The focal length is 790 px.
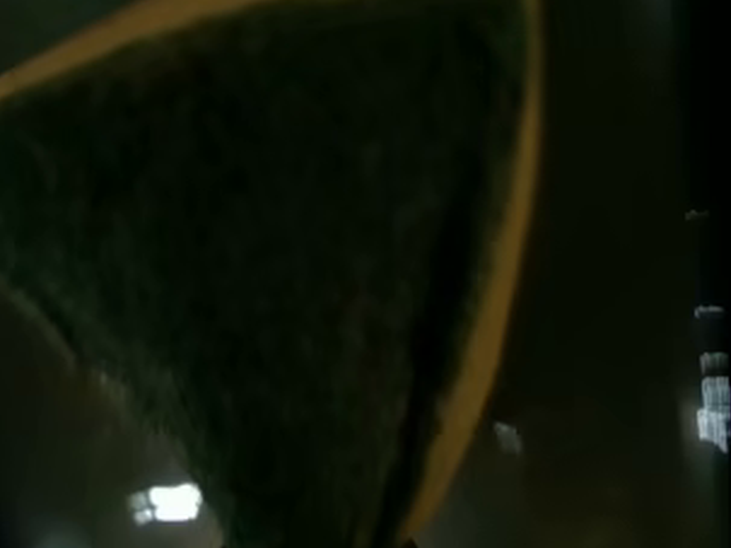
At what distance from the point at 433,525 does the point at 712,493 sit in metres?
0.071

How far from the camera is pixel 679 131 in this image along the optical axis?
0.557 ft

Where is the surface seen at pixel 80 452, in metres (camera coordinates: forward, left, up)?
(0.184, 0.068, -0.043)

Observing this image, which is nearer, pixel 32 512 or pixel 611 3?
pixel 611 3

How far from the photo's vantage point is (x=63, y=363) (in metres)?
0.176

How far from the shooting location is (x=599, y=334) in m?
0.185

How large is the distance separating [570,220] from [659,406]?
0.177 feet

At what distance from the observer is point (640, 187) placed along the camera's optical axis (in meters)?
0.173

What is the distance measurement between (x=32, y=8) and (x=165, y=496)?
4.55 inches

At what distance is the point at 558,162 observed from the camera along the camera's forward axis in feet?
0.557

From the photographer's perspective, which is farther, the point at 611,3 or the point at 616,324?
the point at 616,324

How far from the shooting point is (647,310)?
0.603 ft

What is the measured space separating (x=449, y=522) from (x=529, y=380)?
43 millimetres

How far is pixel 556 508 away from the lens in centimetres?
20.2

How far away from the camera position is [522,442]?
0.194 meters

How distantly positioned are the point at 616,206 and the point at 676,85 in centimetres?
2.8

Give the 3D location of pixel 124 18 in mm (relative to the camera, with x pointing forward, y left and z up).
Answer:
(151, 48, 51)

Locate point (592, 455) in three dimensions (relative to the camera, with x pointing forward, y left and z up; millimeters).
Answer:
(197, -55, -44)

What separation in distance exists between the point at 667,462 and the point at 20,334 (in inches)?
6.21

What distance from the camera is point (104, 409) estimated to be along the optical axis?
18.0 cm

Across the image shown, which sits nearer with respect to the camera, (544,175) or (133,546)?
(544,175)
